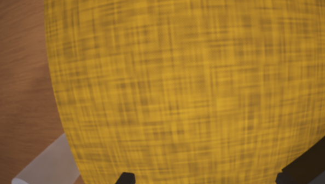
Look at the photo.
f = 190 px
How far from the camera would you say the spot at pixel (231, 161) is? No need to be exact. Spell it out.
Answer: Nineteen centimetres
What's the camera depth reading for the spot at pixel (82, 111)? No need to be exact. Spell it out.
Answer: Nineteen centimetres
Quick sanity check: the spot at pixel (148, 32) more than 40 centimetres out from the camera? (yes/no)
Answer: No
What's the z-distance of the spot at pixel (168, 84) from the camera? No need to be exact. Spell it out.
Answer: Eighteen centimetres
